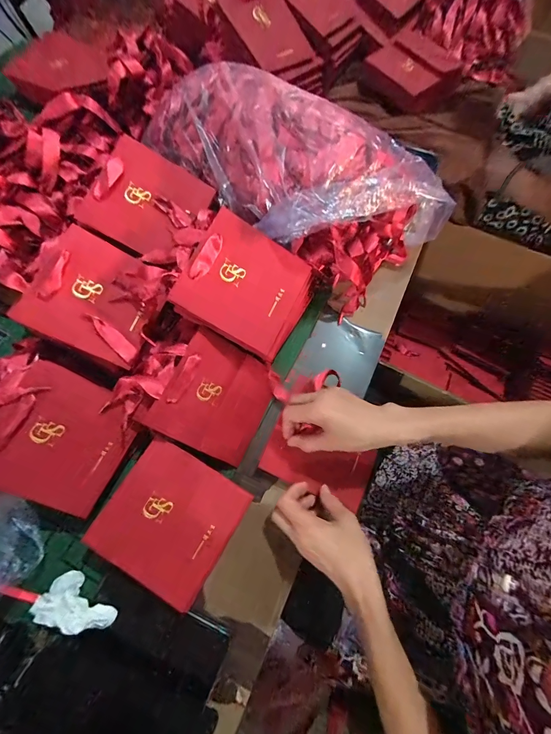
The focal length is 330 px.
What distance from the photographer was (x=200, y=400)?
16.24 inches

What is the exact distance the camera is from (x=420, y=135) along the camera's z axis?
0.591 metres

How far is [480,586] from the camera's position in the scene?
292 mm

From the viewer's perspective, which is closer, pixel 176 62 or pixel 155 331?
pixel 155 331

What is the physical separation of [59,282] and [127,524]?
0.977 ft

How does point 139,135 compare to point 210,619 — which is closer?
point 210,619

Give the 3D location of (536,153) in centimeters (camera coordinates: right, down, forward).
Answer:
(53.6, -44.0, 67.2)

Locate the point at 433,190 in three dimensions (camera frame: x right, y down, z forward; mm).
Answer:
(209, -234, 433)

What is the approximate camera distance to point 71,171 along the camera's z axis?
19.37 inches

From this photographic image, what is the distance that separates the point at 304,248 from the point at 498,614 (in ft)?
1.427

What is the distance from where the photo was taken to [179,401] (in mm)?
399

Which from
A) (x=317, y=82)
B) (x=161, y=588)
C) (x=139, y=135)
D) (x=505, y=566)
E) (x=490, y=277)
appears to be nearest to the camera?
(x=505, y=566)

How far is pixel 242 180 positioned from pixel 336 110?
0.510 feet

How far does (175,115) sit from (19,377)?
1.369 feet

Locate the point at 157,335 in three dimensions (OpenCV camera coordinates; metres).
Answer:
(-0.162, -0.044, 0.448)

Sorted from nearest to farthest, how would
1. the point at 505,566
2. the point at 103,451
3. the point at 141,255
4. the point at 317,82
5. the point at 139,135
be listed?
the point at 505,566
the point at 103,451
the point at 141,255
the point at 139,135
the point at 317,82

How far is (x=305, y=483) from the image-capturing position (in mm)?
428

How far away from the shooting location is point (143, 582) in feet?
1.178

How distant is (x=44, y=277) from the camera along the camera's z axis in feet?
1.283

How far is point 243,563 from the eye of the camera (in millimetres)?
511

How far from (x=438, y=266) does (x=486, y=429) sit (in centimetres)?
57.8

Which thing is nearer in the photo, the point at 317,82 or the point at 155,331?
the point at 155,331

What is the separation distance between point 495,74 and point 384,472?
83.5 centimetres
